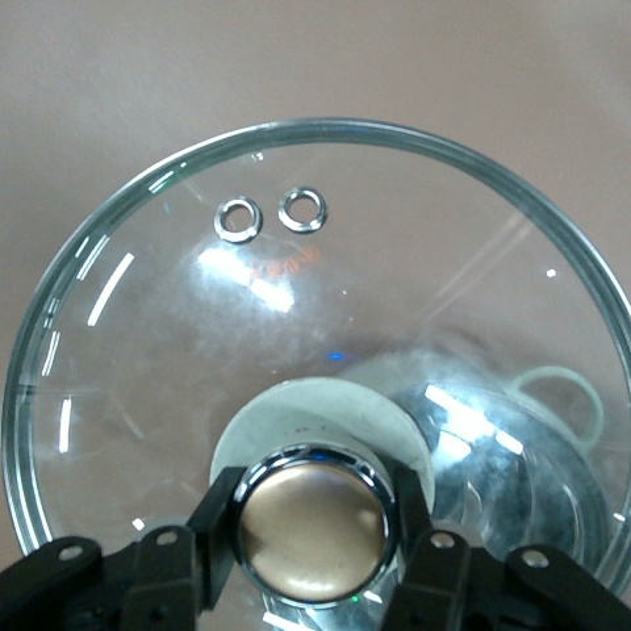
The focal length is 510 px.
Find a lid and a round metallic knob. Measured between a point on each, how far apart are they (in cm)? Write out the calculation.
Lid: pixel (526, 373), depth ≈ 19.7 cm
Round metallic knob: pixel (313, 518), depth ≈ 12.5 cm
Gap in the image plane ≈ 8.2 cm
Depth gap = 19.7 - 12.5 = 7.2 cm
Total distance = sqrt(gap in the image plane^2 + depth gap^2) = sqrt(8.2^2 + 7.2^2) = 10.9 cm
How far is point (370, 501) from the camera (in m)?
0.125
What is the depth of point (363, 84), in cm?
43.0
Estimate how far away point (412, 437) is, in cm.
15.3
